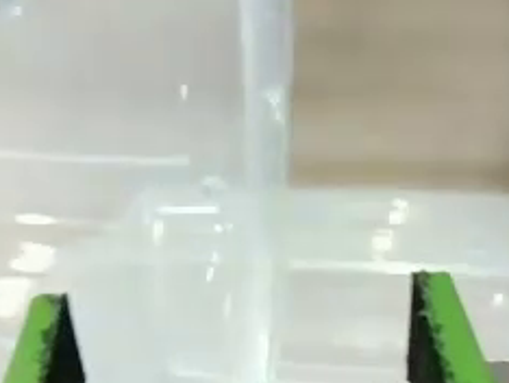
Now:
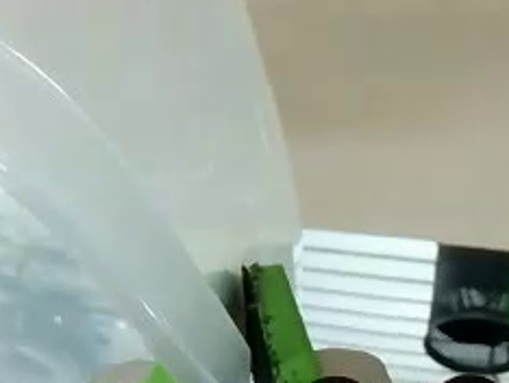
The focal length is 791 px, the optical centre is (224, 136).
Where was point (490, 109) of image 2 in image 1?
[388, 319]
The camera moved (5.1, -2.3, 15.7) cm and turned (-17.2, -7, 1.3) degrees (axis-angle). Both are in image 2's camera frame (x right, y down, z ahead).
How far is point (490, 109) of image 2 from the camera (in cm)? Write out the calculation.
In image 1: (388, 319)
Lens distortion: too large to triangulate
Estimated depth ≈ 33.0 cm
